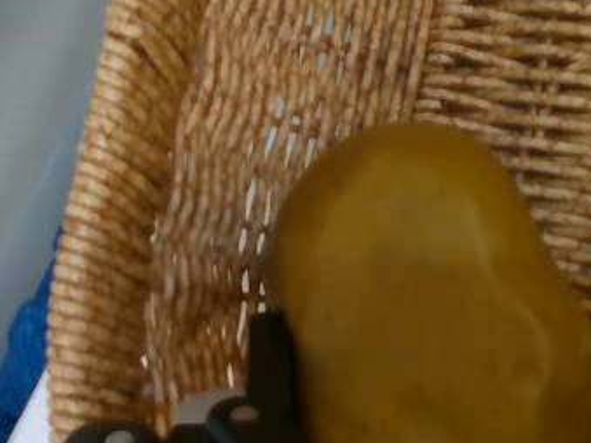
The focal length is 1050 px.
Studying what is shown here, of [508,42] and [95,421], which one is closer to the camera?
[95,421]

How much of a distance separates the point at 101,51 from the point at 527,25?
0.101 m

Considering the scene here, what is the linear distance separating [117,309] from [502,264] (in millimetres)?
71

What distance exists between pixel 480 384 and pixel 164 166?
7.6 cm

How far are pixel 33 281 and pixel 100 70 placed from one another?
1.213 ft

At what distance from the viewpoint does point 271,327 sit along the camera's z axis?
0.576ft

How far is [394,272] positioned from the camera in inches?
6.67

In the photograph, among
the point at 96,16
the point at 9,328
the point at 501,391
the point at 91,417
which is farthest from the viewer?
the point at 9,328

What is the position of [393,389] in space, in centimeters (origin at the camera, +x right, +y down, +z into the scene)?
(1.5, 2.5, 16.2)

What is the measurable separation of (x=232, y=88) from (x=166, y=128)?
0.023 meters

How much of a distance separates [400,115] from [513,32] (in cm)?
3.2

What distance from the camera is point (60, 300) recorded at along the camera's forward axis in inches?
7.33

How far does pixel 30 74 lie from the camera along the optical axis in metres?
0.461

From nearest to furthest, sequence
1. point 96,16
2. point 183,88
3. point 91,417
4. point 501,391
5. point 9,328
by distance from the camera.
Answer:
1. point 501,391
2. point 91,417
3. point 183,88
4. point 96,16
5. point 9,328

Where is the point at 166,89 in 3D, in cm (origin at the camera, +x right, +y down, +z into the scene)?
(-2.5, -2.5, 20.0)

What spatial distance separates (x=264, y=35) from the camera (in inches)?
8.84

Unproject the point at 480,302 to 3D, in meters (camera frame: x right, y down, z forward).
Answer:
(0.028, 0.012, 0.164)

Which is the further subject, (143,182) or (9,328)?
(9,328)

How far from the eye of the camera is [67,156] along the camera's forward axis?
20.46 inches

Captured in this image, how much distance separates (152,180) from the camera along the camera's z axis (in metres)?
0.199

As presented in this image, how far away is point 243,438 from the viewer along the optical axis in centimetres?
12.9

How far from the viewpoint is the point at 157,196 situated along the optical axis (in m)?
0.201

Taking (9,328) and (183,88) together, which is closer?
(183,88)
